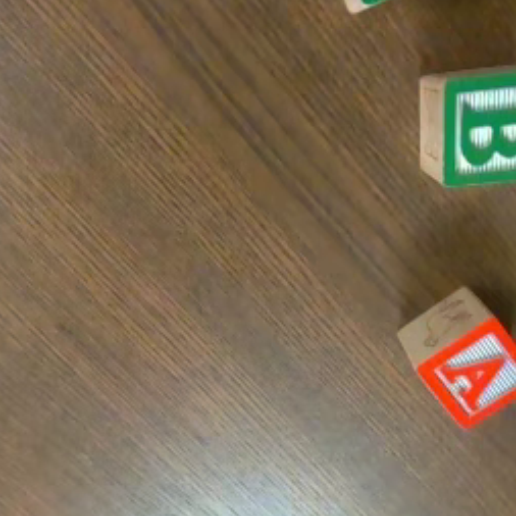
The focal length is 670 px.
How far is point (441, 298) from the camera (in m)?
0.236
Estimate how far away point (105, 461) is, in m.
0.271
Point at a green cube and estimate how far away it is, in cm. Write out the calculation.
Location: (488, 107)
Endpoints: (487, 70), (487, 184)
Size in the image = 184 - 70 = 114 px
Actual size ~ 3.1 cm
Distance from the camera = focal length * actual size / size in the image = 670 * 3.1 / 114 = 18.2 cm
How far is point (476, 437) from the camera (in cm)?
25.7
